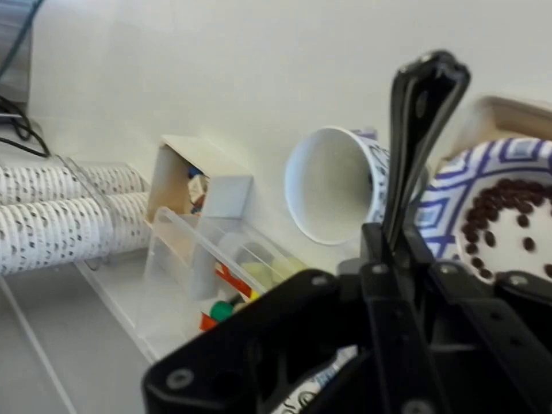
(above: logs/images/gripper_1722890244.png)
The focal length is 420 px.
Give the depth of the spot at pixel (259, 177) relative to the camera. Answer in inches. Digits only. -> 21.0
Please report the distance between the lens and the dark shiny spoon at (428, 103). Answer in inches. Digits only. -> 5.1
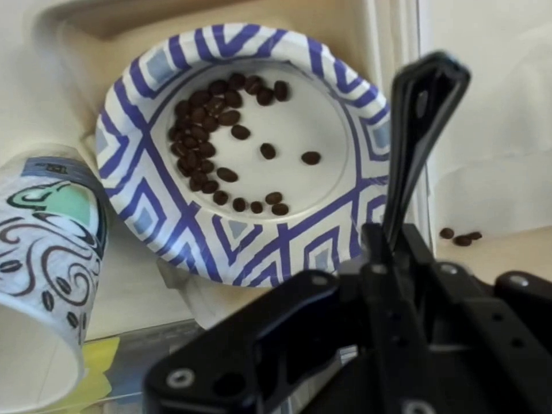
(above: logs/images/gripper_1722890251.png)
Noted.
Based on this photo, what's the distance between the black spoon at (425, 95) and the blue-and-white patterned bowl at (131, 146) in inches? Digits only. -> 5.5
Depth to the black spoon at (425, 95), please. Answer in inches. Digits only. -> 5.0
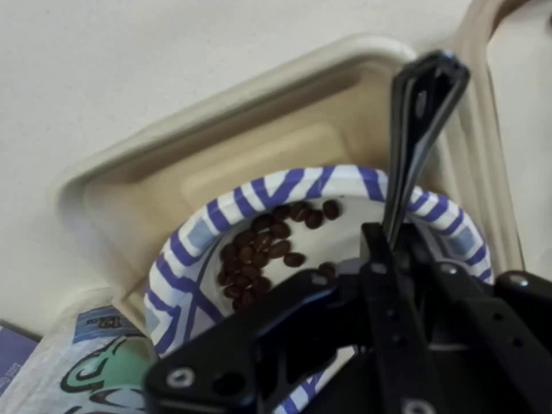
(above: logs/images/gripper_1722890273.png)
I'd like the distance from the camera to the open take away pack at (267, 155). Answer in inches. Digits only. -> 6.9
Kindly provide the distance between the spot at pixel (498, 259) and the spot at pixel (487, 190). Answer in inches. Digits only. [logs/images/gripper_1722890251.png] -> 2.2
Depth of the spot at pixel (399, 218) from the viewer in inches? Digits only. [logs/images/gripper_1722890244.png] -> 5.8
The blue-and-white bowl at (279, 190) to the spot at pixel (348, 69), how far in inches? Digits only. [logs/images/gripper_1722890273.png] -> 1.8
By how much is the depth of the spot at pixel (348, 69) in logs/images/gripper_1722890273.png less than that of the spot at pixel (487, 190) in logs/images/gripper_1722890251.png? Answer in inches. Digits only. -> 5.1
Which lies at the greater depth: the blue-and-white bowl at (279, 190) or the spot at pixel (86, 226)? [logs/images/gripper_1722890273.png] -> spot at pixel (86, 226)
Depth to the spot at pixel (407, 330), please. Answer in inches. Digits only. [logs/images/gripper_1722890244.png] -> 3.5
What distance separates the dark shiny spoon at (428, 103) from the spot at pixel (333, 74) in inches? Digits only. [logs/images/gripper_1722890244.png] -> 12.8
